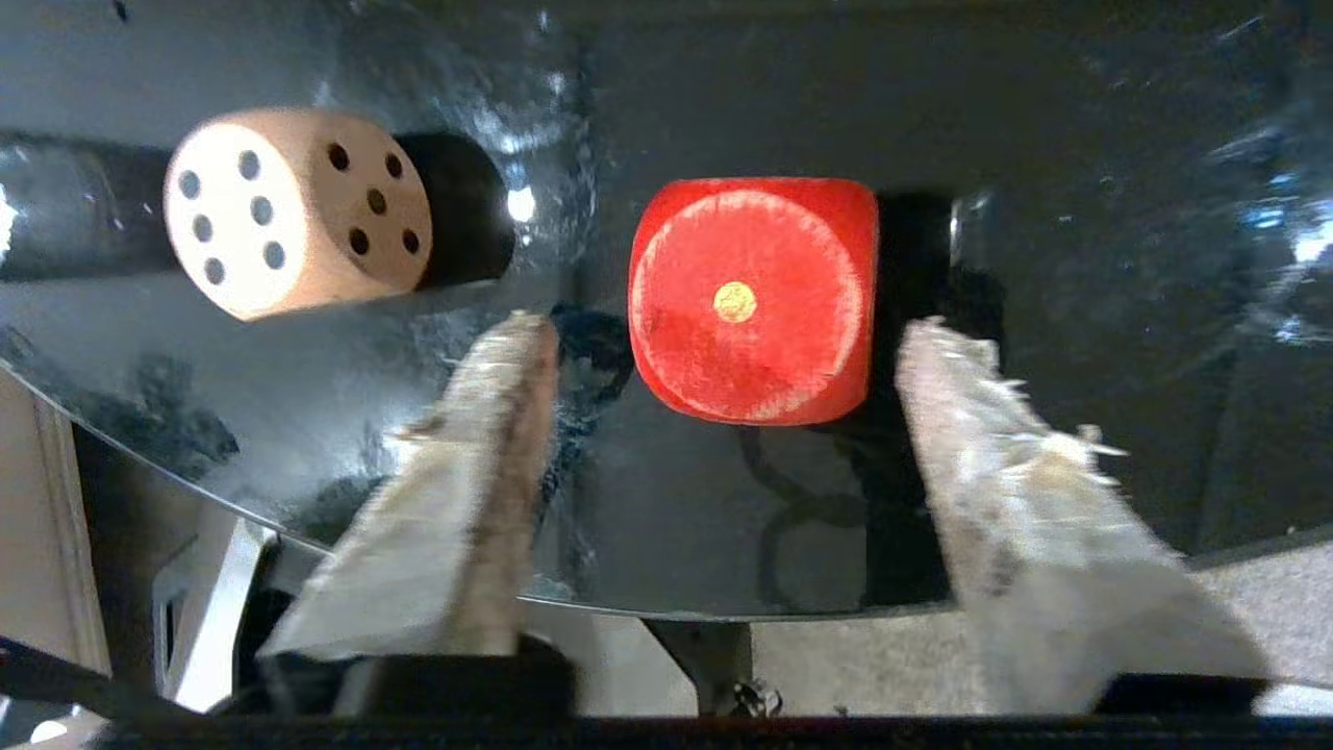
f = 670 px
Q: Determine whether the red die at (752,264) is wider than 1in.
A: yes
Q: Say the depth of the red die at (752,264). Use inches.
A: 5.2
